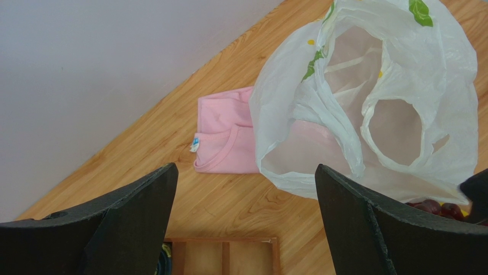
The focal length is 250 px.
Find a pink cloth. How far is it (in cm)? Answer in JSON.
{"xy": [226, 138], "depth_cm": 48.9}
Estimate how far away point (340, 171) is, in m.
0.434
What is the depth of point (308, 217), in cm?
42.7
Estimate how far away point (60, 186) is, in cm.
55.4
